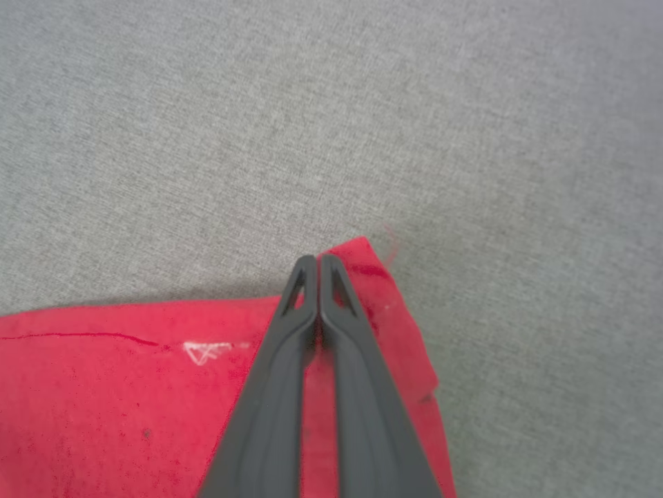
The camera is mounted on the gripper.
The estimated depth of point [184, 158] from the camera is 15.1 centimeters.
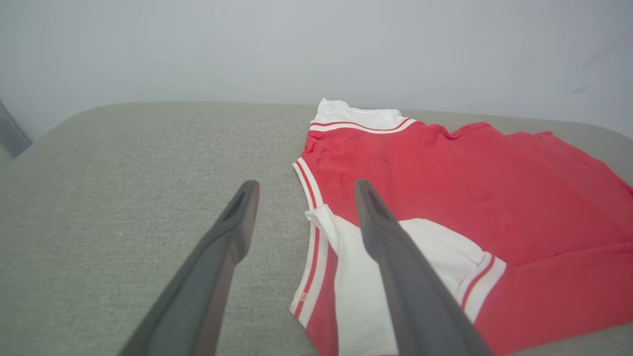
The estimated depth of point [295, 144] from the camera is 31.9 centimeters.
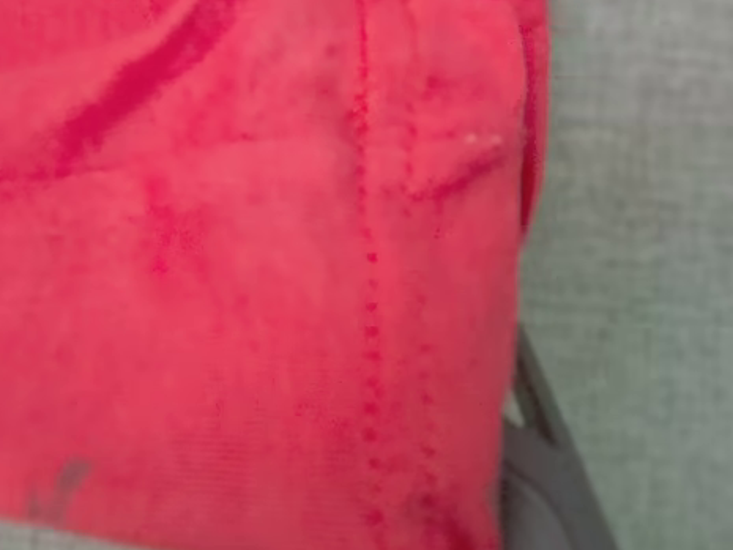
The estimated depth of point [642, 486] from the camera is 11.7 centimeters.
